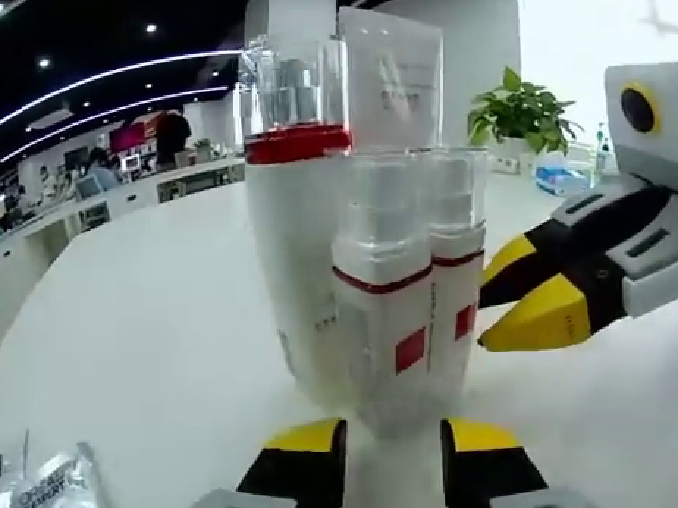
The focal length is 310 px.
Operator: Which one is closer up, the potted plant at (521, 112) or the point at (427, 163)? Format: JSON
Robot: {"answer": "point at (427, 163)"}
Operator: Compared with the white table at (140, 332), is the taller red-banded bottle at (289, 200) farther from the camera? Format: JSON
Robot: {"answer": false}
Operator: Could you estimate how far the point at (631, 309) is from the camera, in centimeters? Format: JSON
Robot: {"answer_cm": 8.0}
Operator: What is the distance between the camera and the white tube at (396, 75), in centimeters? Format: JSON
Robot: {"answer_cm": 12.6}
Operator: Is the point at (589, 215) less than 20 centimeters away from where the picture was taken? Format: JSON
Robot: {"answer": true}
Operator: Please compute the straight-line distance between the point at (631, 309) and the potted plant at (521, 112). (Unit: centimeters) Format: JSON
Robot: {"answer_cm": 99.5}
